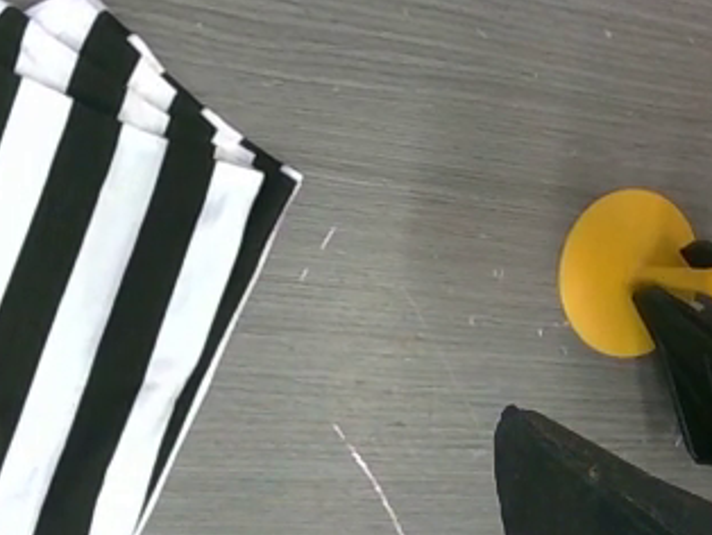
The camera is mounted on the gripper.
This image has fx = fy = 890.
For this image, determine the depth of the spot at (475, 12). 14.6 in
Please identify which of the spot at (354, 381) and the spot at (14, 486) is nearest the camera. the spot at (14, 486)
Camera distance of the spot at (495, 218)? 15.0 in
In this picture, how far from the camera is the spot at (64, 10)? 11.7 in
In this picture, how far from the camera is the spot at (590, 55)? 15.5 in
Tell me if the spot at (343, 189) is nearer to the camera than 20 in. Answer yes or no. yes
